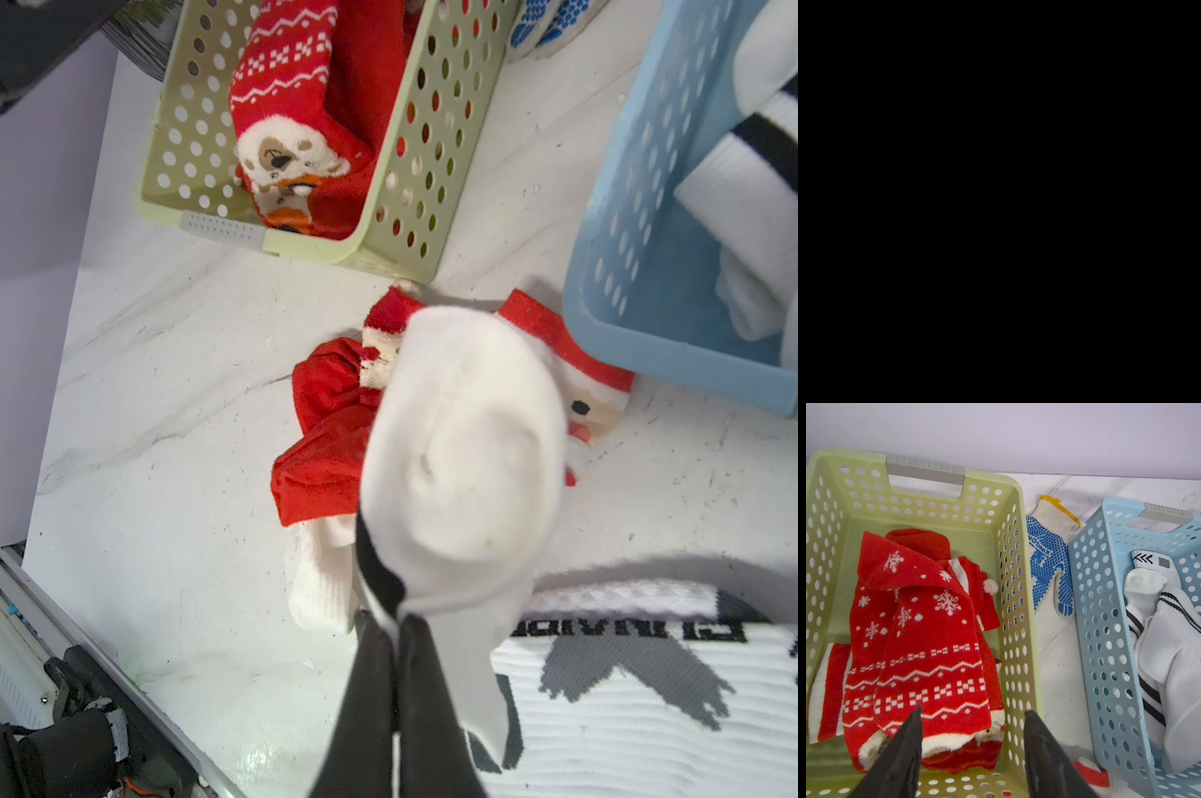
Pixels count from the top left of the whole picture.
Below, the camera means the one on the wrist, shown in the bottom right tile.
<question>Taking depth into account, what's the distance between the green basket at <1010, 546> and the surface at <1161, 542> (cm)? No need to be exact. Just the number.</question>
<answer>26</answer>
<question>camera to the green basket at <1010, 546> distance pls
Measure in cm. No need to be exact. Just the number.</question>
<answer>26</answer>
<question>which is deeper the surface at <858, 531> or the surface at <1133, 421></question>
<answer>surface at <1133, 421></answer>
<question>Find how much deeper the surface at <1161, 542> is than the surface at <1141, 616> in this image. Measure in cm. No need to be exact. Just the number.</question>
<answer>7</answer>
